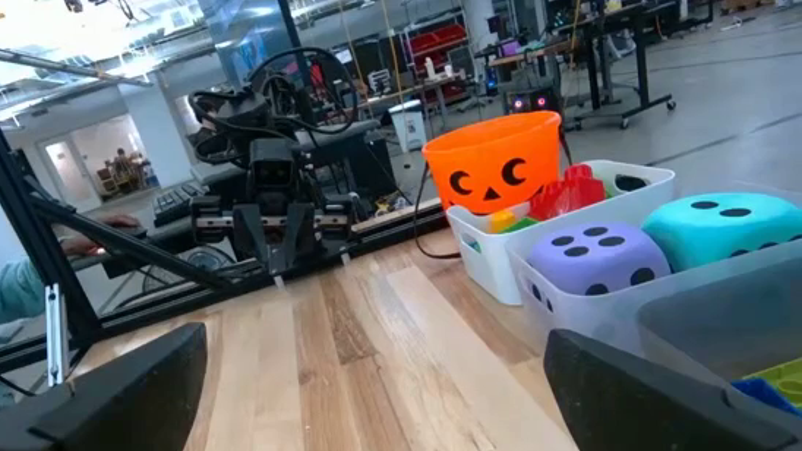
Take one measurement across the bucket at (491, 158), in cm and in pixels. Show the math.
Real size ≈ 15.5 cm
Edges: (434, 182), (558, 146)
Apparent size = √((558 - 434)² + (182 - 146)²) = 129 px
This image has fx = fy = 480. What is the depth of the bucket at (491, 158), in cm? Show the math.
Distance = focal length · real size / apparent size = 480 · 15.5 / 129 = 57.7 cm
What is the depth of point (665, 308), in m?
0.293
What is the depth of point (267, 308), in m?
0.660
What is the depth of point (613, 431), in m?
0.085
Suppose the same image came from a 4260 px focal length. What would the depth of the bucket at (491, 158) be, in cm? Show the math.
Distance = focal length · real size / apparent size = 4260 · 15.5 / 129 = 511.9 cm
